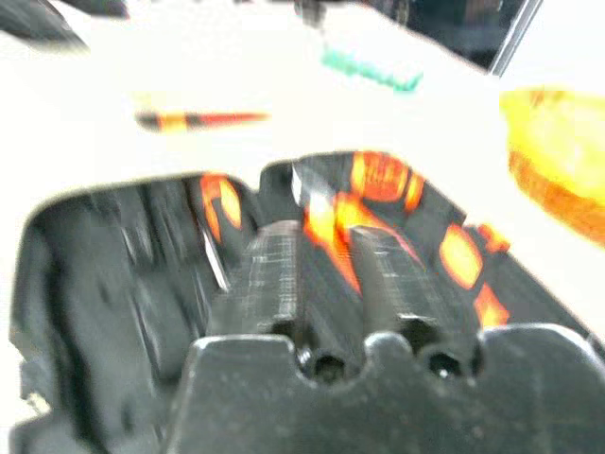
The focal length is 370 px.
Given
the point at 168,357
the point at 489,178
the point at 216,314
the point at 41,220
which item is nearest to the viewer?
the point at 216,314

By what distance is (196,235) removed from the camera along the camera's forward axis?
0.226 meters

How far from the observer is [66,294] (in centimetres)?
18.7

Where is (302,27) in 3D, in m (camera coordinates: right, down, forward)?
(0.008, -0.357, 0.671)

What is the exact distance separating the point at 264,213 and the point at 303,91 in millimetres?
276

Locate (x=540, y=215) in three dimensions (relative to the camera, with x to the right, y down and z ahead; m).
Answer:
(0.226, -0.010, 0.345)

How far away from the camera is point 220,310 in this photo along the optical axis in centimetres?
6.6

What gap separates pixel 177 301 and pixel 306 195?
11.5 cm

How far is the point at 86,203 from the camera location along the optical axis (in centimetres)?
22.6

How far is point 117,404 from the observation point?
0.157 meters

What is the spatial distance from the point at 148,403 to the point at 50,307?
0.068m

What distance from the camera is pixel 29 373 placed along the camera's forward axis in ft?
0.505

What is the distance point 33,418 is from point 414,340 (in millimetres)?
150

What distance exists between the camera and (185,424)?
0.050 meters

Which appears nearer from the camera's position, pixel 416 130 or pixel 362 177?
pixel 362 177

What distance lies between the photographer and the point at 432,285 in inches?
2.84

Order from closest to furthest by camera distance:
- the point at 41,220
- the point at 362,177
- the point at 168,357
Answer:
the point at 168,357
the point at 41,220
the point at 362,177

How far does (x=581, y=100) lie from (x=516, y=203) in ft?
0.506

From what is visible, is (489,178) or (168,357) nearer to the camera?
(168,357)

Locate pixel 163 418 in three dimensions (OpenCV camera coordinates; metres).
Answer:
(-0.057, 0.082, 0.158)

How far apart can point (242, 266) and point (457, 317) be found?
42mm

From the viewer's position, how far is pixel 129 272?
0.672ft

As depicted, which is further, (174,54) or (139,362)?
(174,54)
